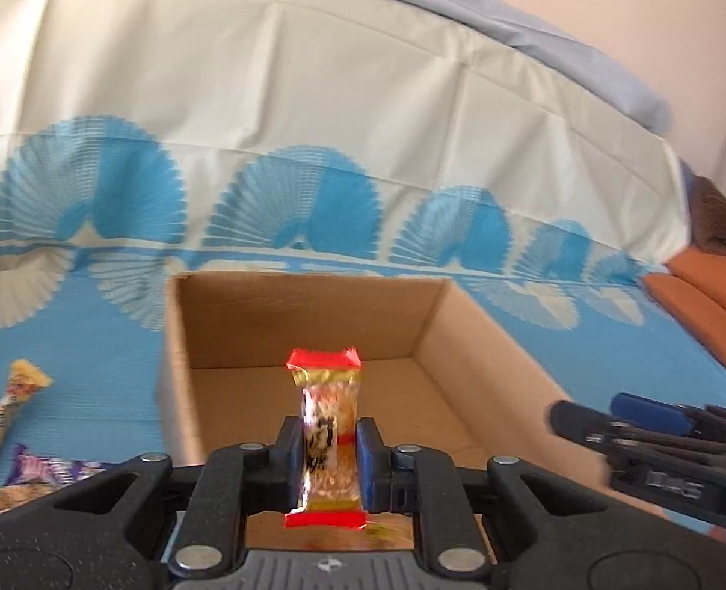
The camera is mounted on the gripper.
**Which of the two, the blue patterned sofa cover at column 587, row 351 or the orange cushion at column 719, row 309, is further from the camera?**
It's the orange cushion.

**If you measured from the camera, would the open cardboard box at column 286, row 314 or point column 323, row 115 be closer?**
The open cardboard box at column 286, row 314 sits closer.

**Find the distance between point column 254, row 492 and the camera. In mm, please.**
I'd say 92 millimetres.

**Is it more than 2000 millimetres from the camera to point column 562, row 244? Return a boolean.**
False

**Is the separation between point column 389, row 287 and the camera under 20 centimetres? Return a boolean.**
False

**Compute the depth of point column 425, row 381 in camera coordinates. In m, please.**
Approximately 0.470 metres.

